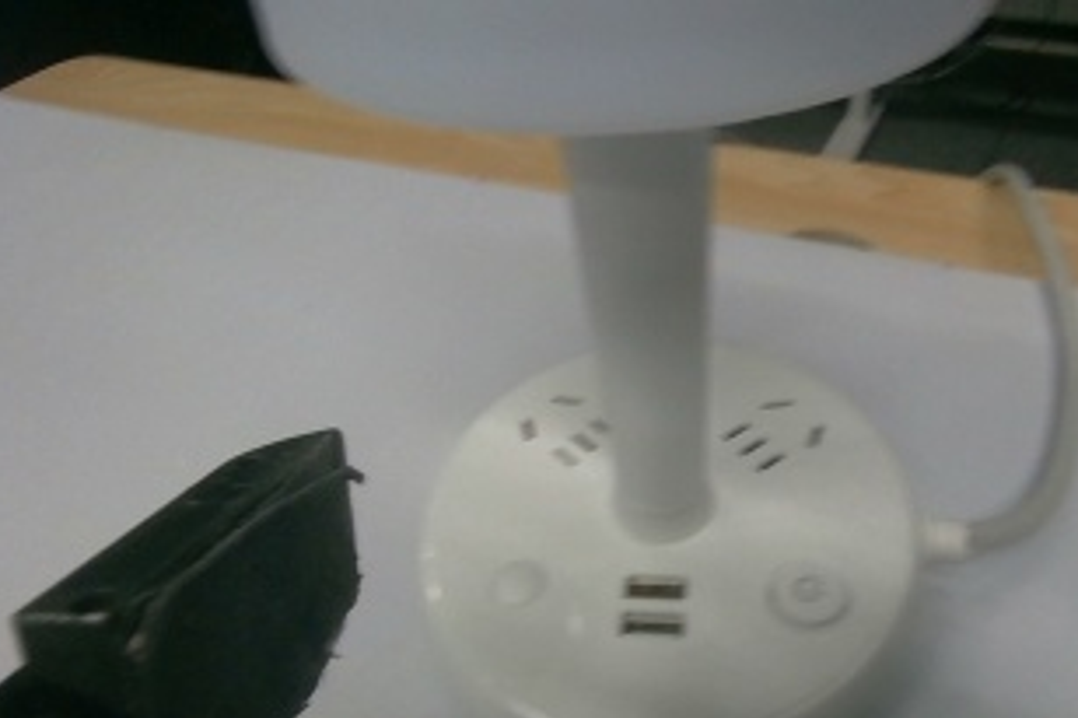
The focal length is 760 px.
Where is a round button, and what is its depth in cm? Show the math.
Location: (806, 590)
Edges: (771, 593), (848, 593)
Size in pixels = 848 − 771 = 77 px
Physical size ≈ 1.6 cm
Depth = focal length × physical size ÷ size in pixels = 760 × 1.6 ÷ 77 = 15.8 cm
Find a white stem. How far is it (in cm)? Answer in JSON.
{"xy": [642, 173], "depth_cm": 10.9}
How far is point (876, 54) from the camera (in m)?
0.071
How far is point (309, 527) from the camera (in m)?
0.076
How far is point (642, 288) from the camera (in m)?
0.125
